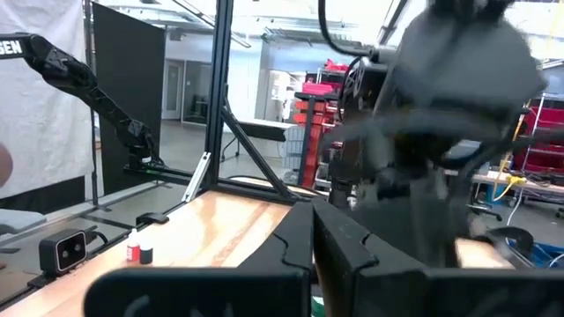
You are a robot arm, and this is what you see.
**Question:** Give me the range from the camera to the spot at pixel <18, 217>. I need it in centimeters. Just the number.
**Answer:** 81.6

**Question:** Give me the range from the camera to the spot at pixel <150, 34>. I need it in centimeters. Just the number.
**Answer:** 263.4

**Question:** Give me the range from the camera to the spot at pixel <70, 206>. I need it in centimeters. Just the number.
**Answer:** 225.5

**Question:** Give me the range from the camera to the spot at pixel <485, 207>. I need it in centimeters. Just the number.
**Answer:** 323.2

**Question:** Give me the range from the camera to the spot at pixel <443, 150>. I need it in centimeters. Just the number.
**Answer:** 17.5

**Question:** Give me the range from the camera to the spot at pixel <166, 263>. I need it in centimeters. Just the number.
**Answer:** 44.3

